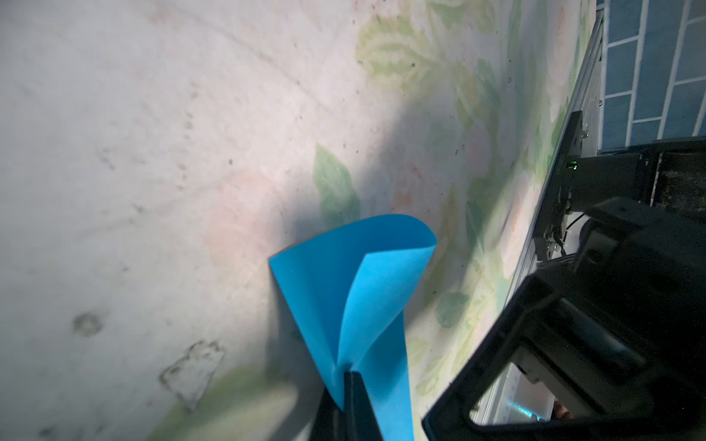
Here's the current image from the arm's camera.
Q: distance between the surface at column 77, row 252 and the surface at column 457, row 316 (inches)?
~7.2 in

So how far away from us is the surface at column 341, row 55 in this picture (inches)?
~3.2 in

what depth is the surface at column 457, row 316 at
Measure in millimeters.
~168 mm

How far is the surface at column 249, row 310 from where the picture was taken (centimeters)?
~7.0 cm

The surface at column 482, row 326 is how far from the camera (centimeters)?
~20.3 cm

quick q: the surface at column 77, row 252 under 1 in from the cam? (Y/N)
N

